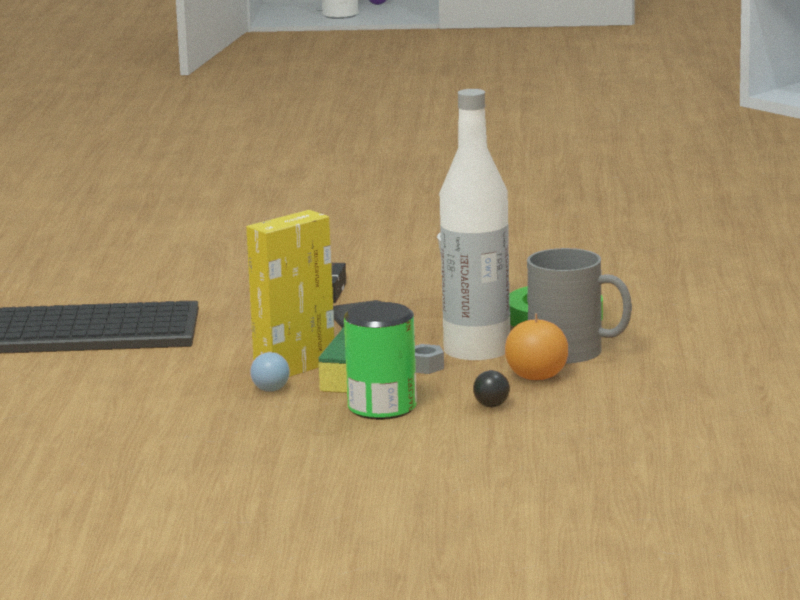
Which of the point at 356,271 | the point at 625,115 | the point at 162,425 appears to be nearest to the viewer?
the point at 162,425

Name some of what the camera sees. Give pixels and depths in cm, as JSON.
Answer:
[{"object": "ball", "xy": [491, 388], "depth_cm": 257.7}, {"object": "keyboard", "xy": [98, 326], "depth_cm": 283.8}]

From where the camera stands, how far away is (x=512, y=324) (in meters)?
2.844

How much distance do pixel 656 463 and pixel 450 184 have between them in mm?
437

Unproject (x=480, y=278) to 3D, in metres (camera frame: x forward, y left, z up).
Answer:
(2.709, -0.090, 0.024)

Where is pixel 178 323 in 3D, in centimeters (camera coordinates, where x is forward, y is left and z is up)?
(283.9, 25.9, -2.7)

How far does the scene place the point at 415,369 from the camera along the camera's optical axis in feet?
8.496

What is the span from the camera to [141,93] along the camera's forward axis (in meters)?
3.986

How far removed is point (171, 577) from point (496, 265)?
2.144ft

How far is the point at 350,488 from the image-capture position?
2.403m

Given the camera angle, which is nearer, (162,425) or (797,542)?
(797,542)

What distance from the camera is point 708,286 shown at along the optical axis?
9.712 ft

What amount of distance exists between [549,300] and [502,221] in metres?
0.102

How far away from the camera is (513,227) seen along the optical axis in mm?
3216

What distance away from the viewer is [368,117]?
3.791 metres

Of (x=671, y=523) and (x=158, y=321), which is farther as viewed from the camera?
(x=158, y=321)

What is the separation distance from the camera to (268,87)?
399.8 centimetres

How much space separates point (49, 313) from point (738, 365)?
0.818 meters
